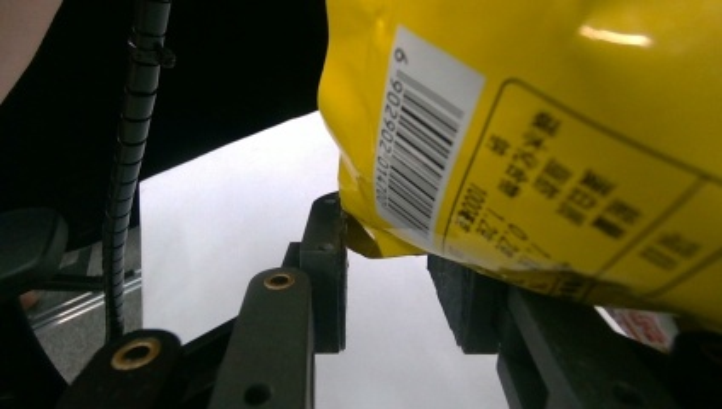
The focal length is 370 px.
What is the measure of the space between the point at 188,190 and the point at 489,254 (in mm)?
366

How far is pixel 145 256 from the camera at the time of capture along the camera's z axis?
1.048 ft

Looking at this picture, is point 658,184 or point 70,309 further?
point 70,309

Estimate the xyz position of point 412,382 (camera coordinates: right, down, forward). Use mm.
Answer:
(30, 98, 204)

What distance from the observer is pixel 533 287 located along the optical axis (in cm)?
6.6

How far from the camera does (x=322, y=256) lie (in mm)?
79

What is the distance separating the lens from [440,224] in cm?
6.7

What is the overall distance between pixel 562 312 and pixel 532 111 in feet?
0.125

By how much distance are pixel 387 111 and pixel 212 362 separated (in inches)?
2.18

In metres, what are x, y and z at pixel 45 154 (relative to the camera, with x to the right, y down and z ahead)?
(-0.754, -0.123, 0.880)

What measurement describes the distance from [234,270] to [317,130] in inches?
7.10

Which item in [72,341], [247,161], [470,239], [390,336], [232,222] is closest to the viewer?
[470,239]

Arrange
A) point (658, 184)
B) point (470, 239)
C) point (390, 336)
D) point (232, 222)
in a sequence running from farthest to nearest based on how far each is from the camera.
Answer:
point (232, 222), point (390, 336), point (470, 239), point (658, 184)

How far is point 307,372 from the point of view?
5.4cm

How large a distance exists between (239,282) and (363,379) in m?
0.123

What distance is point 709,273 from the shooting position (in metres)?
0.045

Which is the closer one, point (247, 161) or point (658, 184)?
point (658, 184)

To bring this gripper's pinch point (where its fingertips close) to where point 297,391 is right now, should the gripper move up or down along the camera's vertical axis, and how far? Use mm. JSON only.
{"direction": "down", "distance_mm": 17}

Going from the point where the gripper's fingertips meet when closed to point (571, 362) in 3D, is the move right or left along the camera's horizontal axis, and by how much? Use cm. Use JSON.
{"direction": "right", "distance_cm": 2.3}

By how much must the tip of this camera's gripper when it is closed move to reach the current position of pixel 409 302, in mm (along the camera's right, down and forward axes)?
(23, 55, 127)

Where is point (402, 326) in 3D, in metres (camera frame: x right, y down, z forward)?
(0.027, 0.075, 0.228)

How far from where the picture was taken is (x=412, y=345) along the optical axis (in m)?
0.219

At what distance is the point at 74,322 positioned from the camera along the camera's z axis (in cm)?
112.9

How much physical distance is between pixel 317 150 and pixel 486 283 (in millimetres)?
314

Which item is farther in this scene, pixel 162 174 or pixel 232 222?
pixel 162 174

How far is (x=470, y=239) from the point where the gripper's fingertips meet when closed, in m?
0.049

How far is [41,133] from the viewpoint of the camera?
84.3 centimetres
